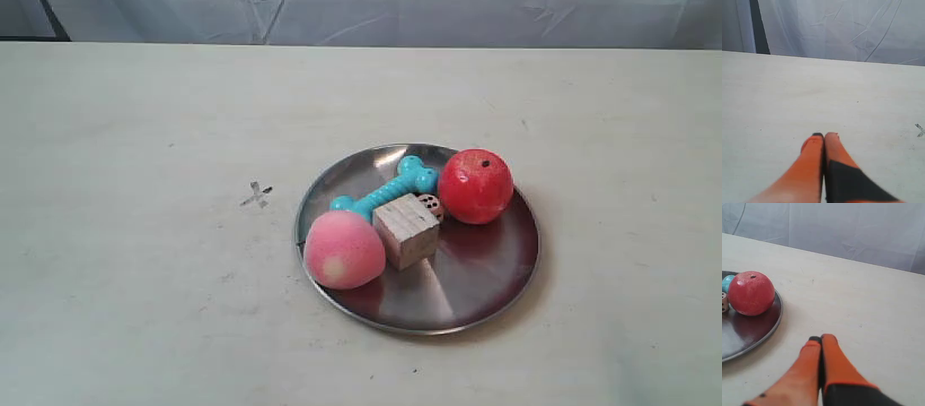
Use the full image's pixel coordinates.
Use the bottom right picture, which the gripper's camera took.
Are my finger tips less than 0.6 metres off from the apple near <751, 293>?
yes
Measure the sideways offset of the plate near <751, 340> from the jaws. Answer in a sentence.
Compared with the fingertips, the plate near <751, 340> sits off to the side by 11.3 centimetres left.
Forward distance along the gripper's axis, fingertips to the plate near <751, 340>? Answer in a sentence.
Along the tool axis, the plate near <751, 340> sits beyond the tool tip by 19.3 centimetres.
